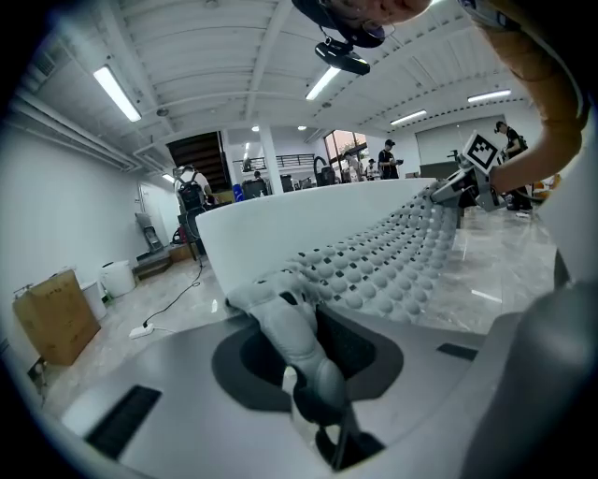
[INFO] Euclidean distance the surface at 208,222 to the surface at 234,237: 5 cm
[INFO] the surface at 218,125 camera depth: 234 cm
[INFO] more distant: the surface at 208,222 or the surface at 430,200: the surface at 430,200
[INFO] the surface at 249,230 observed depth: 25 cm
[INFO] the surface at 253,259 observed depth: 26 cm
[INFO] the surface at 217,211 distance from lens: 23 cm
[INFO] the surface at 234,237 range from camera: 24 cm
